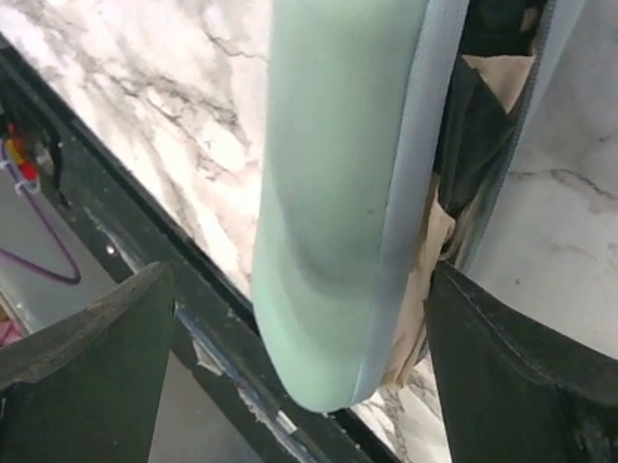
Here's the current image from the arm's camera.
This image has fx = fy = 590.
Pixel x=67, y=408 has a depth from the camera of 87 millimetres.
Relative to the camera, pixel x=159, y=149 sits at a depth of 354 millimetres.
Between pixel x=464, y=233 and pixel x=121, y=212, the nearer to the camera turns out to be pixel x=464, y=233.
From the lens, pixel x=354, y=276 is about 144 millimetres away.
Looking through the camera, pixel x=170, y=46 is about 296 millimetres away.
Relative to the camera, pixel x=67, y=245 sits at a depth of 589 millimetres.
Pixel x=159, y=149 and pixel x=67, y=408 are 283 millimetres apart.
